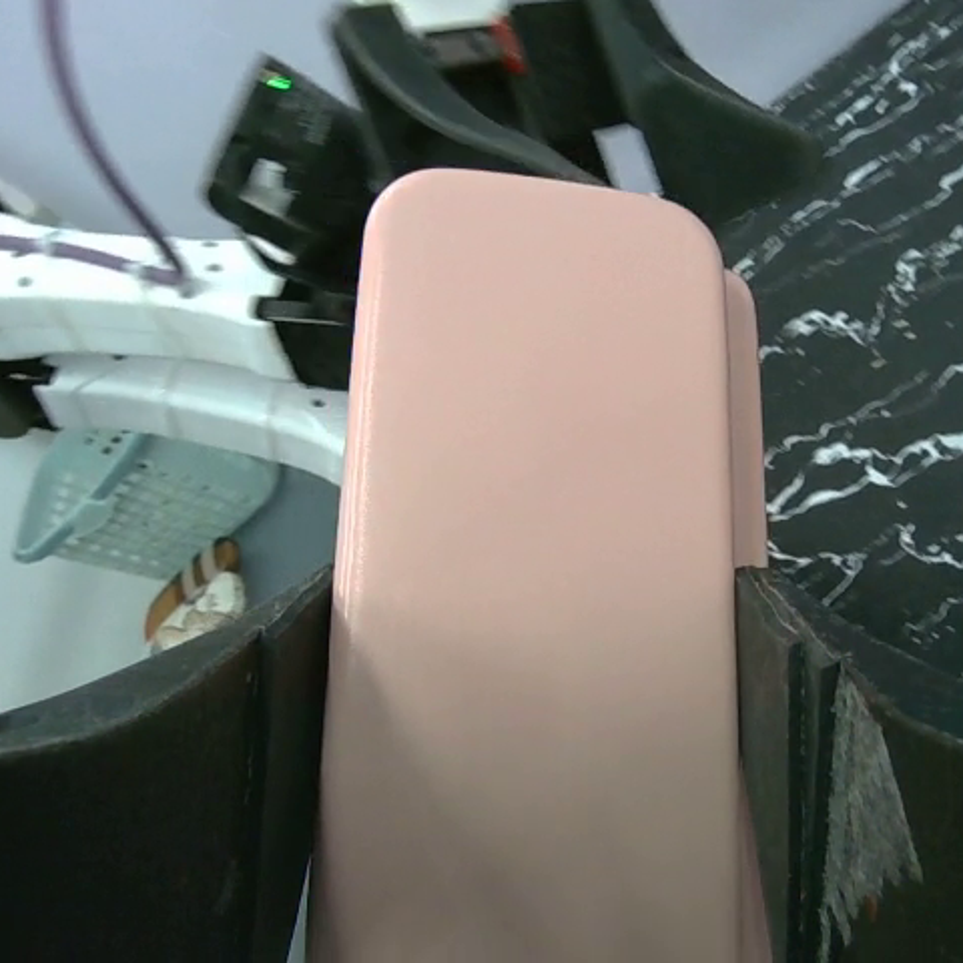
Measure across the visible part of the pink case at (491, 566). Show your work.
Physical size ~ 6.7 cm
Edge pixels: (338, 566), (733, 566)
Size in the image = 733 - 338 = 395 px
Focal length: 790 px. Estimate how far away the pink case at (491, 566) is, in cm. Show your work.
Distance from the camera = focal length * physical size / size in the image = 790 * 6.7 / 395 = 13.4 cm
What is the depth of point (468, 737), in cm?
12.4
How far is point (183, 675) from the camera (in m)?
0.089
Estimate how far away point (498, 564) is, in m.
0.131
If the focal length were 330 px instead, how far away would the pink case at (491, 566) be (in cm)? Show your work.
Distance from the camera = focal length * physical size / size in the image = 330 * 6.7 / 395 = 5.6 cm
